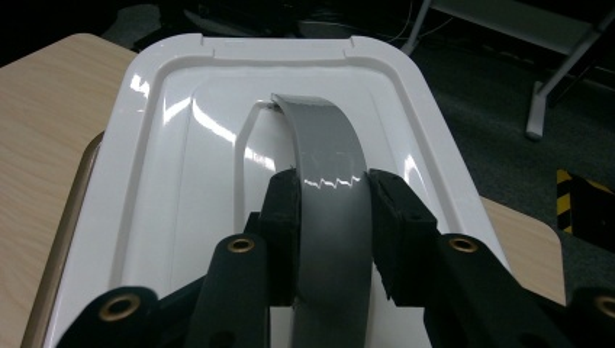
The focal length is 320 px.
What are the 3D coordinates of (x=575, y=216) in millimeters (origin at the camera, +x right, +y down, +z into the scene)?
(1042, 168, 1215)

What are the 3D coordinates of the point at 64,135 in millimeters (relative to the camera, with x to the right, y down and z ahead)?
(-312, -49, 402)

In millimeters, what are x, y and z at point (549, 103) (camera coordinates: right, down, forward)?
(1291, -374, 1667)

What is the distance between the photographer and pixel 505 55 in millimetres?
1915

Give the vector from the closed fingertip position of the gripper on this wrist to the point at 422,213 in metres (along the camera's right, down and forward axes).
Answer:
(0.021, 0.004, -0.033)

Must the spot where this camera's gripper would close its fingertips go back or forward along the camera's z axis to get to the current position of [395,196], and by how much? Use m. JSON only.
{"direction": "back", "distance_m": 0.023}

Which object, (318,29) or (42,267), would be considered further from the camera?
(318,29)

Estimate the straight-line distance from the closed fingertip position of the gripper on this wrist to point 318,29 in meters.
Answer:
1.938

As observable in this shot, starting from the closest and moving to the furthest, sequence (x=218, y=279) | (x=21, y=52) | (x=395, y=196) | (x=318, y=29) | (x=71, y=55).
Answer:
(x=218, y=279), (x=395, y=196), (x=71, y=55), (x=21, y=52), (x=318, y=29)

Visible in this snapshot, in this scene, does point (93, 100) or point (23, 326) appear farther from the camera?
point (93, 100)

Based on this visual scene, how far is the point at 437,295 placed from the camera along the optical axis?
7.3 cm

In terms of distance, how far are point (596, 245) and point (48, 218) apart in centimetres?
158.1

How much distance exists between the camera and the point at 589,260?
1107 millimetres

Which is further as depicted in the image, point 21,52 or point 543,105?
point 543,105

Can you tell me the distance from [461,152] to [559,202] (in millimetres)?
410

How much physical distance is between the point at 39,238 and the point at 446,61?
1967 mm

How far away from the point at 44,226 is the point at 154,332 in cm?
36.4

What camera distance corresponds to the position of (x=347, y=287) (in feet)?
0.302

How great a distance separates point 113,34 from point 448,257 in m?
1.888

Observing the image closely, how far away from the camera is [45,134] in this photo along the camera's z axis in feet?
1.315

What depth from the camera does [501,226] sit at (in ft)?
1.288

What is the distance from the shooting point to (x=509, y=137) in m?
1.464

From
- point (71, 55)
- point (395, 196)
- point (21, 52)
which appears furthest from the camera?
point (21, 52)

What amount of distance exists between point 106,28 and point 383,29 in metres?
1.467

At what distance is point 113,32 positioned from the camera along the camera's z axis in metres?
1.537

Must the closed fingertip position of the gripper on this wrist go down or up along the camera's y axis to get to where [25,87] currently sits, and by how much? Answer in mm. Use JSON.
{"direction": "up", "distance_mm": 129}

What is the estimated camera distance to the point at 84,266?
0.388ft
